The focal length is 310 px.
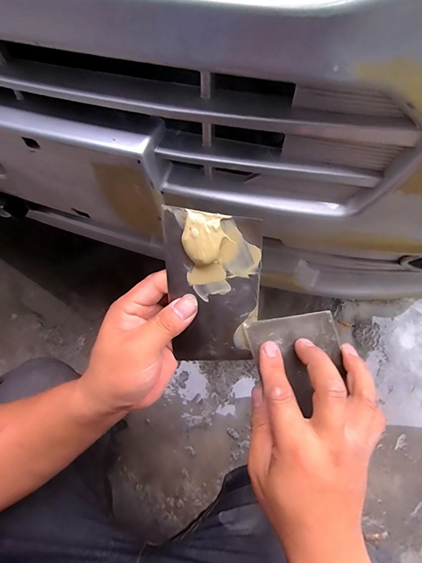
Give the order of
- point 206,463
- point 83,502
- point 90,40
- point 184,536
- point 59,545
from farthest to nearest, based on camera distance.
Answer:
point 206,463, point 184,536, point 83,502, point 59,545, point 90,40

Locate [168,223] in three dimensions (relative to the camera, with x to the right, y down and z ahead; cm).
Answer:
(-3.1, -4.3, 22.9)

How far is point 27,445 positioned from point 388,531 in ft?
2.544

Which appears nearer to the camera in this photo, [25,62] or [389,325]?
[25,62]

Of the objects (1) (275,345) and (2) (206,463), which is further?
(2) (206,463)

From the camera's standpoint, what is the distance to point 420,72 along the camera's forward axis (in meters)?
0.175

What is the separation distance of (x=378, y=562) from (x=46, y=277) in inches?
46.76

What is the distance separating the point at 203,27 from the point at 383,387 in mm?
812

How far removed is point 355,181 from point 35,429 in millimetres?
342

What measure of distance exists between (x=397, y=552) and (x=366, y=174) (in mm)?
821

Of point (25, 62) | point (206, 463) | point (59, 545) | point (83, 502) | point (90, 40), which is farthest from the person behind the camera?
point (206, 463)

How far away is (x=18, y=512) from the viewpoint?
0.363m

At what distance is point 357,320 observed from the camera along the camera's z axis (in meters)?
0.853

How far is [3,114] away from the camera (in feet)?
0.961

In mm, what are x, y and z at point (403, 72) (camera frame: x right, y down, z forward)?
(109, -118, 176)

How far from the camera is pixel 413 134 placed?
0.211 m

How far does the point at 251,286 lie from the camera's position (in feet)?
0.824

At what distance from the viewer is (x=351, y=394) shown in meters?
0.238

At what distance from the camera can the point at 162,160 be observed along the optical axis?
29.5cm

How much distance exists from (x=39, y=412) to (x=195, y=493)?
0.591 m

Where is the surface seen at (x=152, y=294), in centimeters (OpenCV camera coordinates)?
(-4.7, 1.1, 24.9)

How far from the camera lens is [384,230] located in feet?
0.953

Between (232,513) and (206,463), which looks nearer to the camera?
(232,513)
